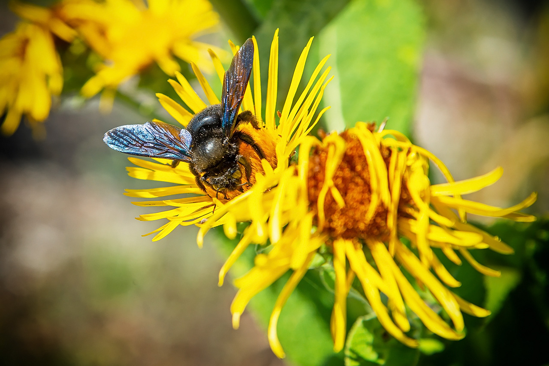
Q1. How long is the bee at column 203, row 135, as best you can tell? Measure in m. No need to be exact.
A1. 0.03

